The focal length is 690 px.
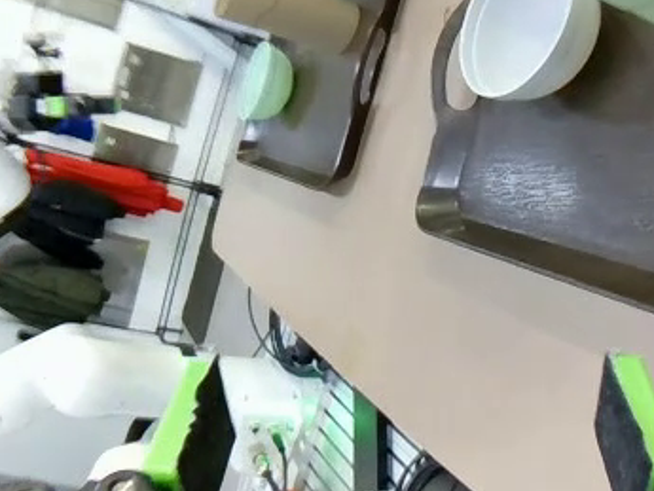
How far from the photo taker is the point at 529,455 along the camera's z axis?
407mm

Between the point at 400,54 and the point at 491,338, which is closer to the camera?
the point at 491,338

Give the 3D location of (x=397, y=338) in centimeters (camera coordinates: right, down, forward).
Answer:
(5.8, 7.9, 57.7)

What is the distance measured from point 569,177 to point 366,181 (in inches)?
11.46

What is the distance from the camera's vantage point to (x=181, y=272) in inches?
181.67

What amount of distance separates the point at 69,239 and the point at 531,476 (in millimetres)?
4260

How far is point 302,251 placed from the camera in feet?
2.60

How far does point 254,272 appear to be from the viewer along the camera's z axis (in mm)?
928

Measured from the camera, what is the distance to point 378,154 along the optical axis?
67.5 cm

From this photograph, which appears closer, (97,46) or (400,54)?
(400,54)

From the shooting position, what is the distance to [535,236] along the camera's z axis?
43.9 centimetres

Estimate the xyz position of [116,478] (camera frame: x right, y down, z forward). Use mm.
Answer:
(-36, 40, 109)

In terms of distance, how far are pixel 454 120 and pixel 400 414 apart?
0.24m

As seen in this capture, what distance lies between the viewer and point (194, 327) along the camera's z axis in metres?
4.33

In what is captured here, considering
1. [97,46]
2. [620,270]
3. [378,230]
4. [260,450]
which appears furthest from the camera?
[97,46]

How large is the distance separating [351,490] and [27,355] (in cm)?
47.1

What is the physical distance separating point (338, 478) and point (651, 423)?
2.758 ft

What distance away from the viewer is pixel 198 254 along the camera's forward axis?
4.62 metres

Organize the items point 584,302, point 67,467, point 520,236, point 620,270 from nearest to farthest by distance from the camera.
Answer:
1. point 620,270
2. point 584,302
3. point 520,236
4. point 67,467

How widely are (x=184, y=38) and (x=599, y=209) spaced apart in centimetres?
415.4

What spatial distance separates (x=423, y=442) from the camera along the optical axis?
0.51 meters

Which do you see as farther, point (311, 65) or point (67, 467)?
point (67, 467)

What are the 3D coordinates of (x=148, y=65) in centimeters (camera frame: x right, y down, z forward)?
(-114.0, -110.8, 413.9)
